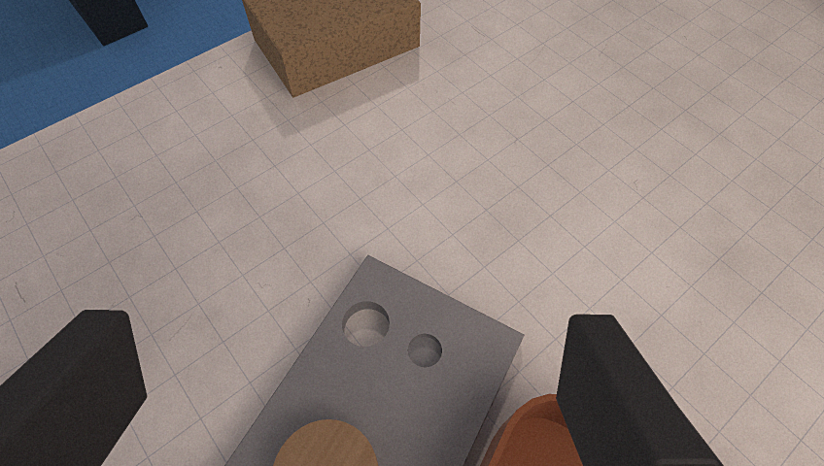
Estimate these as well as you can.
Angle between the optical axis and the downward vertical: 30°
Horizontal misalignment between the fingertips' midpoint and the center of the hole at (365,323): 4.1 centimetres
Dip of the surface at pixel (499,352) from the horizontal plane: 0°
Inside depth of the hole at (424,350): 0.4 centimetres
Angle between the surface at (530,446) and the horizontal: 0°
